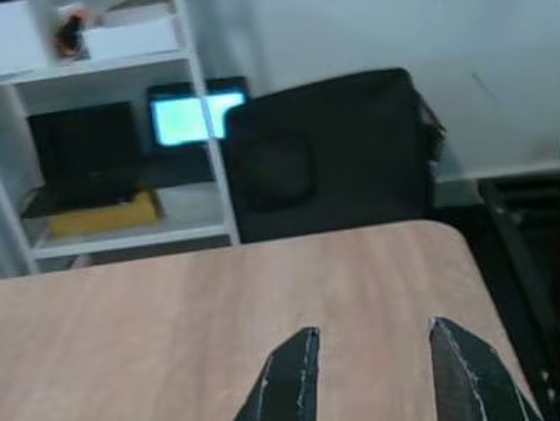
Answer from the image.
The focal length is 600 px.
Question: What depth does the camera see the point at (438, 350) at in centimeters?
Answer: About 9.9 cm.

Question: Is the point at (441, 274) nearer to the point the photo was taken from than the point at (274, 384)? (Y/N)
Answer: N.

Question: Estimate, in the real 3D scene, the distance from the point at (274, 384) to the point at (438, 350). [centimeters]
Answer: About 3.2 cm.

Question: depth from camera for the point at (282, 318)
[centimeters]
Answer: About 35.3 cm.

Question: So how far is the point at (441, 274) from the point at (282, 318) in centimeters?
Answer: About 10.0 cm.

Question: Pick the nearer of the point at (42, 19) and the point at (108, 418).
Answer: The point at (108, 418).

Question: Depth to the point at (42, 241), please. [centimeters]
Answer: About 149.1 cm.

